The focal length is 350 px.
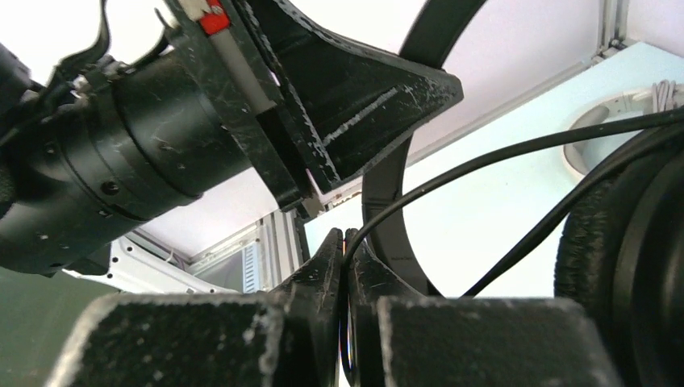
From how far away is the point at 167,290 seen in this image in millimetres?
427

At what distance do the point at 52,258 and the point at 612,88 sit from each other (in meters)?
0.745

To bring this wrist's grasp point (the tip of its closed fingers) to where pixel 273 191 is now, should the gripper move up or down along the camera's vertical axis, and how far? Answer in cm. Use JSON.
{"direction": "up", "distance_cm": 1.9}

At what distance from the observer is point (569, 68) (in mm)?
692

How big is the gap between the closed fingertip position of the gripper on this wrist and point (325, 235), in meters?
0.533

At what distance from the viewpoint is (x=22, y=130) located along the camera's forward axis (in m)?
0.126

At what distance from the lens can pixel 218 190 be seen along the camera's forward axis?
723 millimetres

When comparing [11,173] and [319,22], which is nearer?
[11,173]

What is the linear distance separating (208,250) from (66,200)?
0.733 metres

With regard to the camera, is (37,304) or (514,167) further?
(37,304)

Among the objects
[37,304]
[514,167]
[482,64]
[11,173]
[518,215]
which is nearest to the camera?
[11,173]

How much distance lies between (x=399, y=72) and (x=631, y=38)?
73.0cm

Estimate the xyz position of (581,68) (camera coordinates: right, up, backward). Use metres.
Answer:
(0.454, 0.242, -0.660)

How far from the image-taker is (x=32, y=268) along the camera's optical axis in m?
0.140

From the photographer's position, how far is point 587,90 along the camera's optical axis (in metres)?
0.596

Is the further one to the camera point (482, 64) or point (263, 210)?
point (263, 210)

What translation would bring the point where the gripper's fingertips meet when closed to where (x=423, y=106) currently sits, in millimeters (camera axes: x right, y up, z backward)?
(39, 60, -18)

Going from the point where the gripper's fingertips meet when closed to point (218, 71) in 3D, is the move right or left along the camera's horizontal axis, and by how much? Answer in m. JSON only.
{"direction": "left", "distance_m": 0.040}

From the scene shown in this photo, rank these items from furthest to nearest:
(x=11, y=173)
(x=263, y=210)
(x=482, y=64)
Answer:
1. (x=263, y=210)
2. (x=482, y=64)
3. (x=11, y=173)

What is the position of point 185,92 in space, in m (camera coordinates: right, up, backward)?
(-0.058, 0.037, -0.126)

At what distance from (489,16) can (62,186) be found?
25.98 inches

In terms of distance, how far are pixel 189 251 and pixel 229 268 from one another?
0.143 meters

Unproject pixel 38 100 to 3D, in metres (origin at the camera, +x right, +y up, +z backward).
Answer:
(-0.112, 0.034, -0.125)

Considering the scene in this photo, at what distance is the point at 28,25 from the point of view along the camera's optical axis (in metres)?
0.477

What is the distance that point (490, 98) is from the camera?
710 millimetres

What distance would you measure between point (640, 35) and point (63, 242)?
85.0cm

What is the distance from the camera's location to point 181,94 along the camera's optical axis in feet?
0.413
